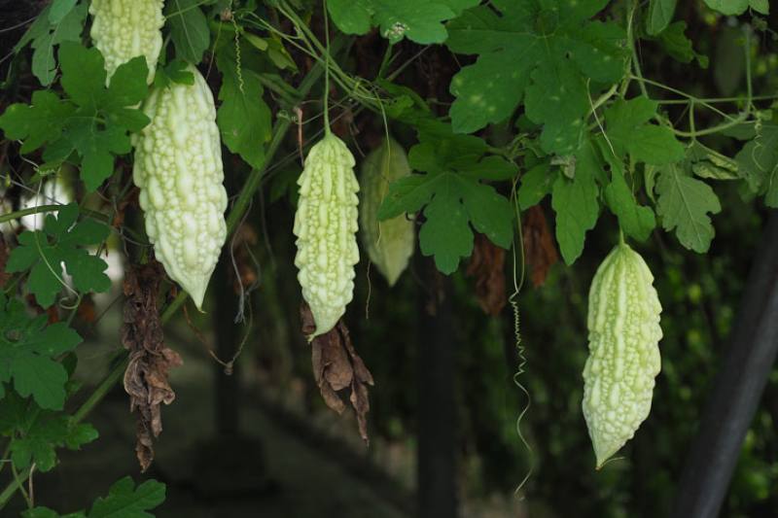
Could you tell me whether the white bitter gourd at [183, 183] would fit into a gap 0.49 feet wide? Yes
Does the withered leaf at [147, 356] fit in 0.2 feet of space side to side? Yes
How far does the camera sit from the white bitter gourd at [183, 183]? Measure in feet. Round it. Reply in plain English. It's roughly 4 feet from the lens.
